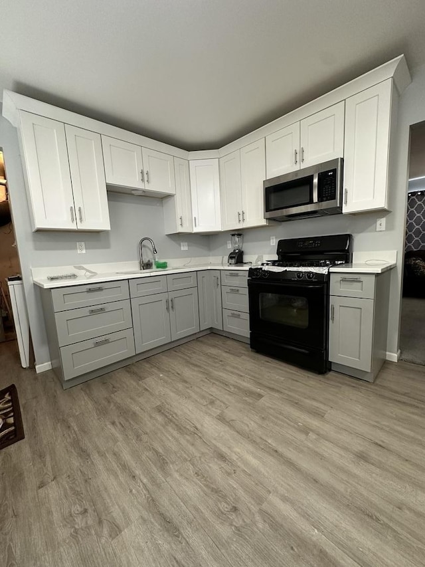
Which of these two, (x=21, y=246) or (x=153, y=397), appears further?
(x=21, y=246)

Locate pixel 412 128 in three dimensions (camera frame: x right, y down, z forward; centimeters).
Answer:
(176, -136, 208)

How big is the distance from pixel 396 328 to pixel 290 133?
82.9 inches

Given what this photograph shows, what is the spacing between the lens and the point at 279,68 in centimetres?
185

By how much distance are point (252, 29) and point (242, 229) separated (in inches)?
73.9

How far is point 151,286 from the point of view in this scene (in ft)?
8.18

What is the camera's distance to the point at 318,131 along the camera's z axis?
6.98 feet

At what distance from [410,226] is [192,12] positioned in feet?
20.8

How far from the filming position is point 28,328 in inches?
95.7

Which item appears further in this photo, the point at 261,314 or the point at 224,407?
the point at 261,314

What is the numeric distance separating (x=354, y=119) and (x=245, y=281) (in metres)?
1.70

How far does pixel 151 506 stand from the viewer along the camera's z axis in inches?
41.6

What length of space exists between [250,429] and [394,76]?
271 centimetres

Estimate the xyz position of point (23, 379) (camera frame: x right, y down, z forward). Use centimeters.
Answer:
(-178, 90, 223)

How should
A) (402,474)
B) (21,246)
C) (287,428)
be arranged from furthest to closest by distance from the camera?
(21,246) > (287,428) > (402,474)

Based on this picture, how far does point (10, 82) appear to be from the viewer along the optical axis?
1.85 meters

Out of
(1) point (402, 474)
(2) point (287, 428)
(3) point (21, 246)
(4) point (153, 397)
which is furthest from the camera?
(3) point (21, 246)

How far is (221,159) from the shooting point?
10.0ft

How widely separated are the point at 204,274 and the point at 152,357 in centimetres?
115

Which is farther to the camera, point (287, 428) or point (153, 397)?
point (153, 397)

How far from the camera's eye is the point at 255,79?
1955 mm

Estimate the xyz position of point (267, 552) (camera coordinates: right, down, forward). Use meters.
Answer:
(0.20, 0.99, 0.87)

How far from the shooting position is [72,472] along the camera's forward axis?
124 cm
